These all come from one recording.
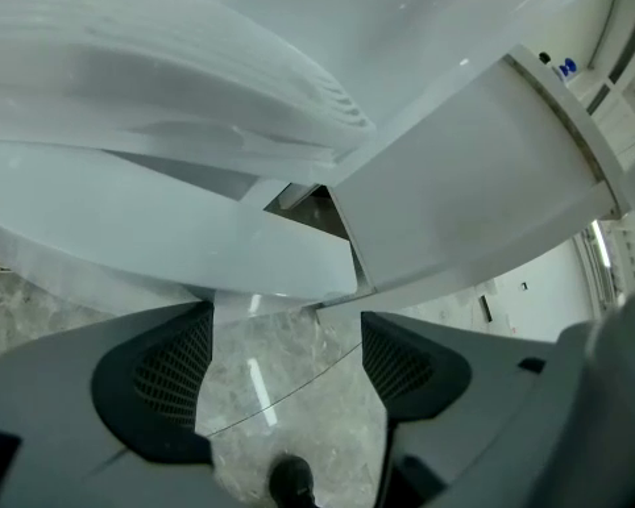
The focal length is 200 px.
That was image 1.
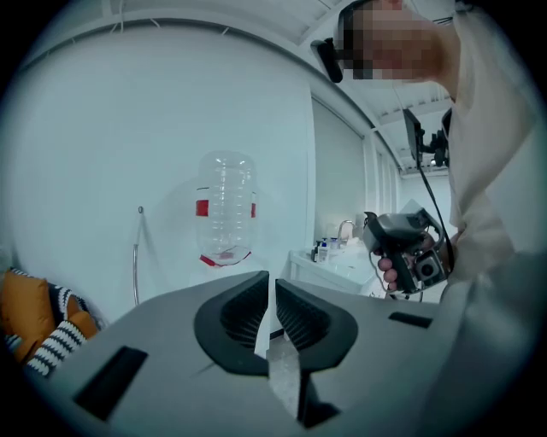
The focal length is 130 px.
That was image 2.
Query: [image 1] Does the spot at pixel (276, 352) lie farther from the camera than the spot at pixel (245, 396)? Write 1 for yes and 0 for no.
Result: 1
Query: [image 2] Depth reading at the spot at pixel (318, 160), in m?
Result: About 1.252 m.
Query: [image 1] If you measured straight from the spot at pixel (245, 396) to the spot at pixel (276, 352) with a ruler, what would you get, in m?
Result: roughly 0.130 m
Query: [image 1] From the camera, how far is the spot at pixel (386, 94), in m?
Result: 0.090 m from the camera.
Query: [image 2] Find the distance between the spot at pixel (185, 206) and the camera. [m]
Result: I'd estimate 0.561 m.
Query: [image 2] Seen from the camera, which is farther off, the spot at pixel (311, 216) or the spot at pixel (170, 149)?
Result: It would be the spot at pixel (311, 216).
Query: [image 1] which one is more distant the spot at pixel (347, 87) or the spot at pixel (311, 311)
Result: The spot at pixel (311, 311) is further.
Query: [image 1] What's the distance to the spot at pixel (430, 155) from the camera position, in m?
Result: Approximately 0.379 m.
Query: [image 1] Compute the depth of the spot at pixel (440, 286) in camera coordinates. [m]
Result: Roughly 0.396 m from the viewpoint.
